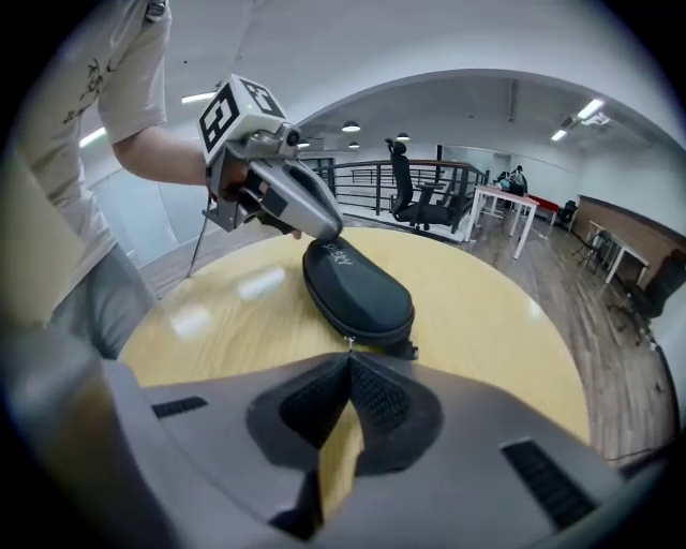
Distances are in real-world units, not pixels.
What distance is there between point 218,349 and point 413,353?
19.1 cm

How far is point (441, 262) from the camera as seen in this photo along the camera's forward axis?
24.3 cm

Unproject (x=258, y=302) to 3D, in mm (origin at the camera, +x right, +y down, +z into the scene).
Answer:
(-112, 41, 187)

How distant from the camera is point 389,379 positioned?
0.071 m

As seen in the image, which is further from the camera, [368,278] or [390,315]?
[368,278]

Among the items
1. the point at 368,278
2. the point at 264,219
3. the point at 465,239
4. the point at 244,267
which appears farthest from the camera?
the point at 465,239

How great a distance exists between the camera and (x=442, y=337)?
137mm

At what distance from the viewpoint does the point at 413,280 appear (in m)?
0.210

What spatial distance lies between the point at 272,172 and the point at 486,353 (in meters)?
0.258

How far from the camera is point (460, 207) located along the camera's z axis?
1.714m

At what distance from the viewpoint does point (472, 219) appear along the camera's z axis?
1803 mm

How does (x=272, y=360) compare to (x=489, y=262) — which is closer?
(x=272, y=360)

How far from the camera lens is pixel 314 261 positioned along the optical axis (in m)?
0.158

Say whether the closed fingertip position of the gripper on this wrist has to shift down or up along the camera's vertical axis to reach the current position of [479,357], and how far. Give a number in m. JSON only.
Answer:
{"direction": "down", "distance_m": 0.026}

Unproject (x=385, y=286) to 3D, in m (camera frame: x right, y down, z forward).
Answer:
(0.031, 0.014, 0.131)

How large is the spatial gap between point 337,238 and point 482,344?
18.4 centimetres

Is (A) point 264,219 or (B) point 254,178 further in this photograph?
(A) point 264,219

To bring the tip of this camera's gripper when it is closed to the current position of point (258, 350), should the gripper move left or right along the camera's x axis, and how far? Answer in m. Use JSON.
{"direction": "left", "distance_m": 0.078}

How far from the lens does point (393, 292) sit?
0.421 ft

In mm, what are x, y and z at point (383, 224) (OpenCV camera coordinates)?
(568, -744, 2547)

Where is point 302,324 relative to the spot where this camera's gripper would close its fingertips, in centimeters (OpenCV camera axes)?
(-4.0, 0.3, 5.4)

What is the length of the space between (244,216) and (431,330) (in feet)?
0.768

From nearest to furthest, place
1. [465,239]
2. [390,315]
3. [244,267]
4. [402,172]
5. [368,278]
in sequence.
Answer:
[390,315] < [368,278] < [244,267] < [402,172] < [465,239]

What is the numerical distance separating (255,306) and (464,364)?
0.756 ft

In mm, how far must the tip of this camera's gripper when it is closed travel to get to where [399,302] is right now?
57

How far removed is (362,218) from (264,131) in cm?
291.6

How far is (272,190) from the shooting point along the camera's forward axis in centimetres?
12.7
